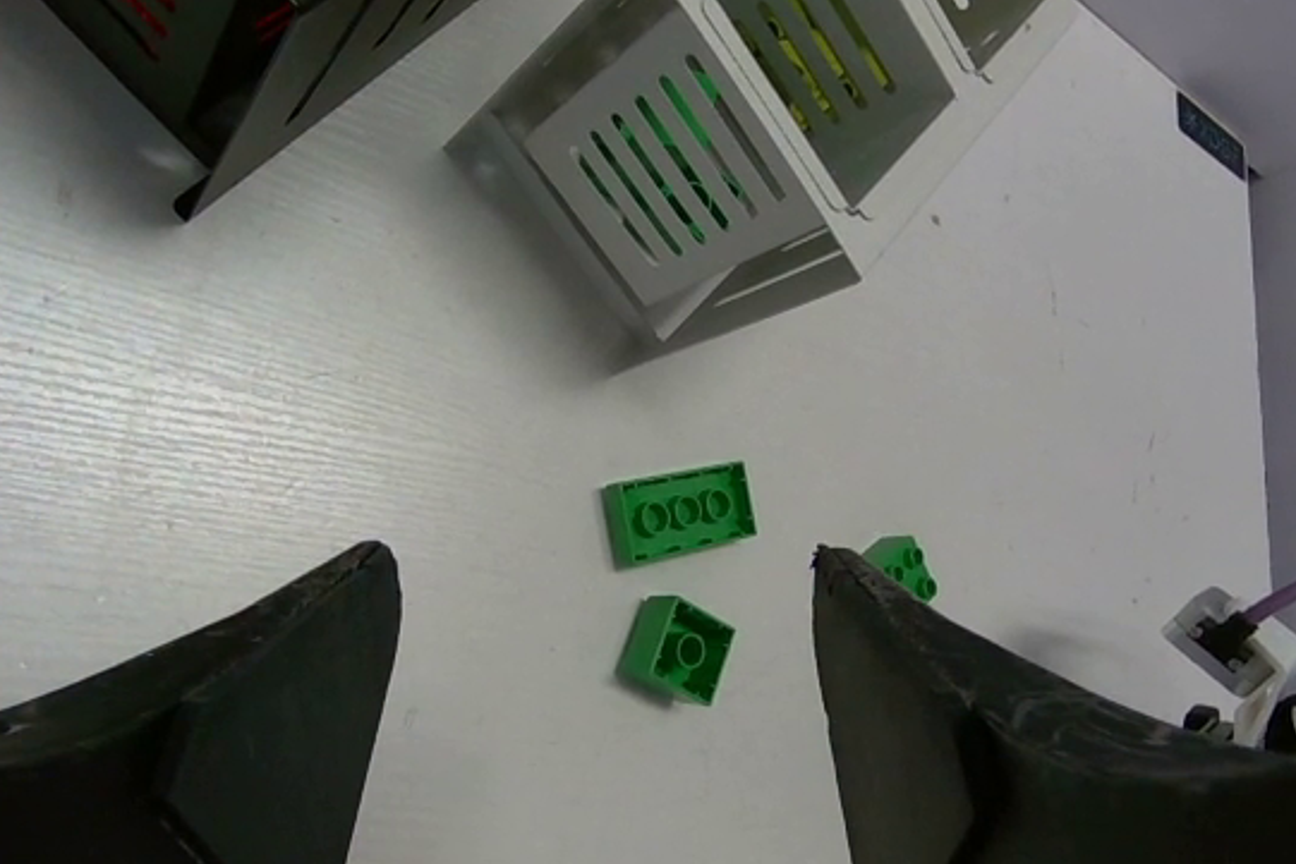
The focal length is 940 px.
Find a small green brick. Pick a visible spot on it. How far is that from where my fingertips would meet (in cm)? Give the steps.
Where the fingertips would meet: at (602, 567), depth ~ 14.9 cm
Small green brick: at (679, 645), depth ~ 35.0 cm
Ahead = object depth - fingertip depth = 35.0 - 14.9 = 20.1 cm
Right of the fingertips ~ 2.1 cm
Down from the fingertips ~ 5.2 cm
Distance = sqrt(ahead**2 + right**2 + down**2) = sqrt(20.1**2 + 2.1**2 + 5.2**2) = 20.9 cm
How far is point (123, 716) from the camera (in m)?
0.078
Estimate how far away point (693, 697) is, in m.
0.348
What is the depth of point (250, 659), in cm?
9.5
